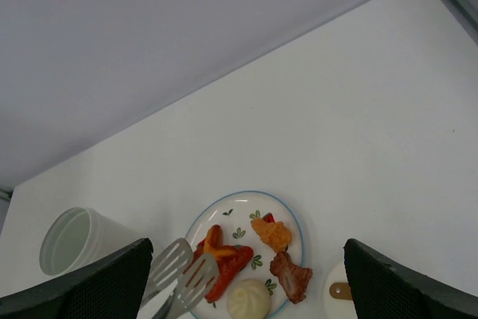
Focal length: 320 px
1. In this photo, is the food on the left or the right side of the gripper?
right
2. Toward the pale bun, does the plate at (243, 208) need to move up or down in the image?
down
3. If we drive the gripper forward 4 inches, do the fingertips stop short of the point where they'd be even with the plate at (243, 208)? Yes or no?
yes
